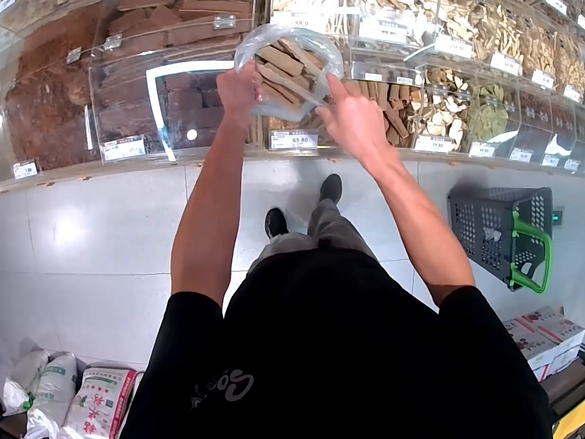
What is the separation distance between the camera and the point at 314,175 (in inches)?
55.73

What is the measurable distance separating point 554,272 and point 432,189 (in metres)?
1.781

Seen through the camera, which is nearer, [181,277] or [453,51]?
[181,277]

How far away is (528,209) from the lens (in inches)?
46.70

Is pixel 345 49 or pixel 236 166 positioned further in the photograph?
pixel 345 49

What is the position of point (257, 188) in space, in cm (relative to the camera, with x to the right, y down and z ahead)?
(-16.5, -14.4, 136.3)

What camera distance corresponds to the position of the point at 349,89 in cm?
40.7

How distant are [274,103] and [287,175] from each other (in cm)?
89.8

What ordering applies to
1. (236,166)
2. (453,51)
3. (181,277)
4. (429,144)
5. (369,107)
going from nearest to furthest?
1. (181,277)
2. (369,107)
3. (236,166)
4. (453,51)
5. (429,144)

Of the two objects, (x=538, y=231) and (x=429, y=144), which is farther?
(x=538, y=231)

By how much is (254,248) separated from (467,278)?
1.158 metres

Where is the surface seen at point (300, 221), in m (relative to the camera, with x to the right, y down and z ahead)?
(0.039, 0.011, 1.441)

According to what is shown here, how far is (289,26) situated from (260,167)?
929 mm

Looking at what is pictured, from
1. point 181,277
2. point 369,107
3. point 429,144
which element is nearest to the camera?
point 181,277

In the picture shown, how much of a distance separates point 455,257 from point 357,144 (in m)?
0.208

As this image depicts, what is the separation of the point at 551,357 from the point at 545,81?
1.892 metres

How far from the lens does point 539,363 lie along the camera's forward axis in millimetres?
1273

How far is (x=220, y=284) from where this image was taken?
0.338 meters

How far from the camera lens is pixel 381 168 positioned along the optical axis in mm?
384

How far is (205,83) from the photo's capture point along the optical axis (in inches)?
19.11

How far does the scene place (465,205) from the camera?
4.170 ft

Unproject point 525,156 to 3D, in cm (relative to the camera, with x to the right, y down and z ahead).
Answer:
(69.6, -20.2, 66.9)

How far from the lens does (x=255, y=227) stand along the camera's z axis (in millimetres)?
1425
